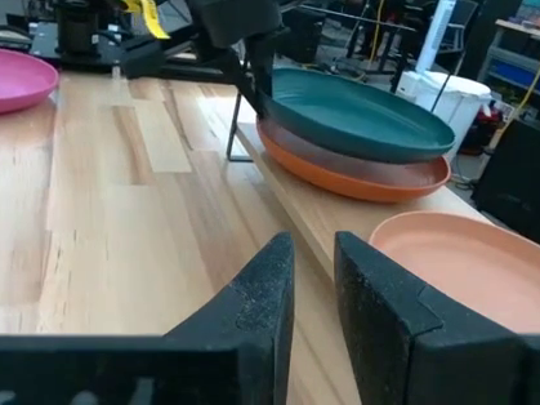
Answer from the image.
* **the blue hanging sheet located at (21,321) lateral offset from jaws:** Not visible.
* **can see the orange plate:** 1.
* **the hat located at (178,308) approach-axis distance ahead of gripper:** Hat not found.
